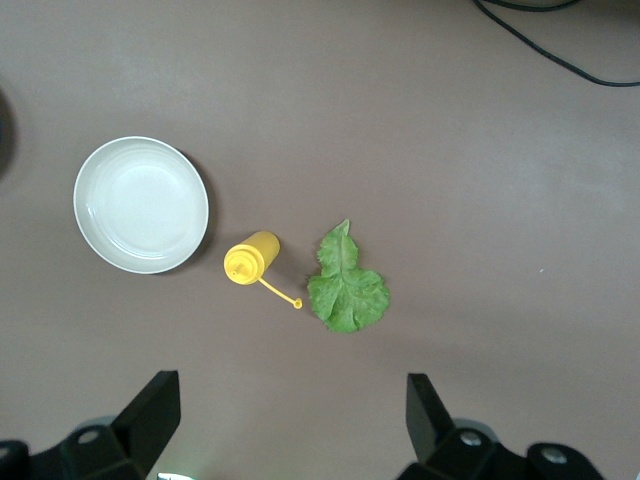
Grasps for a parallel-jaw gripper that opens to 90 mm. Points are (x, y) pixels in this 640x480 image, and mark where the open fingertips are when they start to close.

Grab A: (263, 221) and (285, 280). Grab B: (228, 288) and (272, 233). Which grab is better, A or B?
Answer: B

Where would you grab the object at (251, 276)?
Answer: [[228, 240], [268, 280]]

